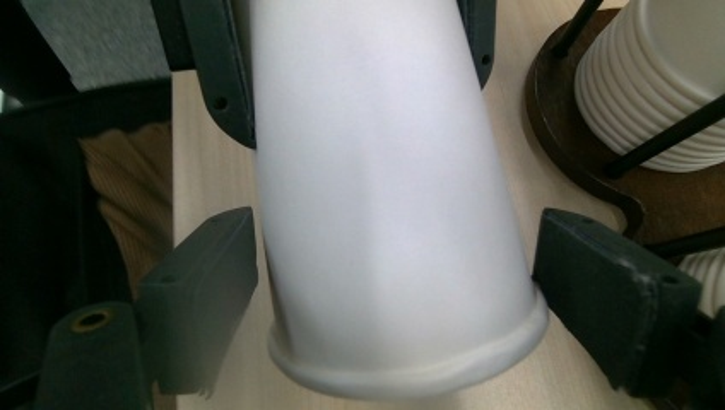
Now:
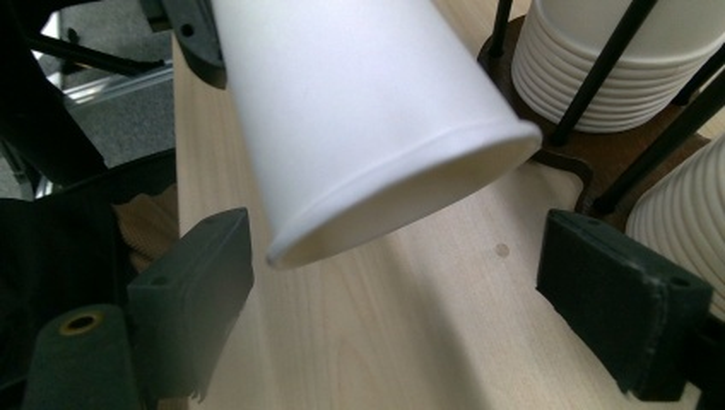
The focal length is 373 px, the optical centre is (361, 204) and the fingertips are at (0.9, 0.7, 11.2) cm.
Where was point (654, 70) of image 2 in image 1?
out of view
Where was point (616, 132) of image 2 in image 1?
[677, 172]
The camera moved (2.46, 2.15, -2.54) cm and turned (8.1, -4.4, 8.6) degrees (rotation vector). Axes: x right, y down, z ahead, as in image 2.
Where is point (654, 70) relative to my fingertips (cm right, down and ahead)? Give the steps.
Match in image 1: out of view, so can't triangulate
Estimated depth ≈ 14.2 cm
Right of the camera ≈ 11.3 cm
Down from the camera ≈ -5.2 cm
Offset = (right, down, depth) - fingertips = (11.3, -5.2, 14.2) - (0.9, 0.7, 11.2) = (10.4, -5.9, 3.0) cm
Is that point where the fingertips would close? no
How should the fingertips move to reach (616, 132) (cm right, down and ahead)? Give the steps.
Match in image 1: (677, 172)
Lens distortion: small
Corrected for the turn = (677, 172) rotated by (-8.1, 4.4, -8.6) degrees = (720, 172)
Shift in x = 720 - 616 = 104 px
Pixels from centre = 720 - 361 = 359 px
Depth = (focal length · move right - pixels from centre · move ahead) / shift = (373 · 2.46 - 359 · (-2.54)) / 104 = (917.58 - (-911.86)) / 104 = 1829.44 / 104 = 17.6 cm
Right of the camera = (x - centre x) · depth / focal length = (616 - 361) · 17.6 / 373 = 12.0 cm
Down from the camera = (y - centre y) · depth / focal length = (132 - 204) · 17.6 / 373 = -3.4 cm
Offset = (right, down, depth) - fingertips = (12.0, -3.4, 17.6) - (0.9, 0.7, 11.2) = (11.1, -4.1, 6.4) cm
Is that point where the fingertips would close? no
